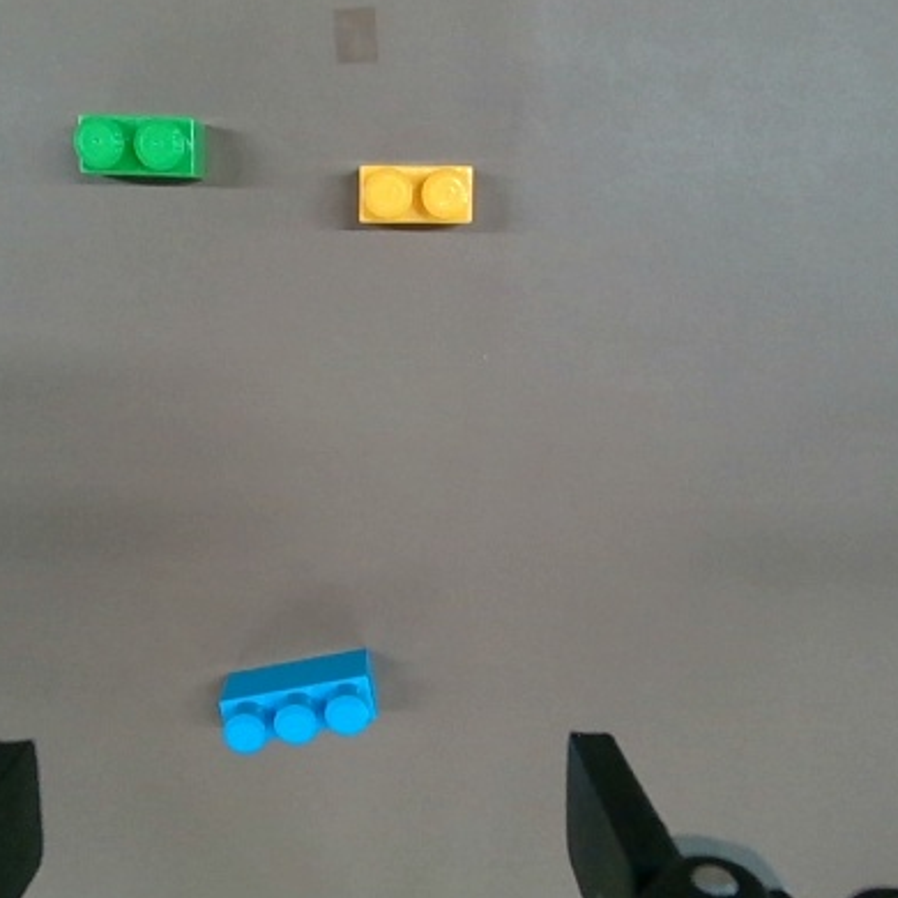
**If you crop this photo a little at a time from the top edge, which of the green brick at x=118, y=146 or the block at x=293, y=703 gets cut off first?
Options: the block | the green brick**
the green brick

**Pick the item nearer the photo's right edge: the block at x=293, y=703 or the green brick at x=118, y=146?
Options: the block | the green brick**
the block

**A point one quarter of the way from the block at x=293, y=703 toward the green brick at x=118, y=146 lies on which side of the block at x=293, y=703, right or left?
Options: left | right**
left

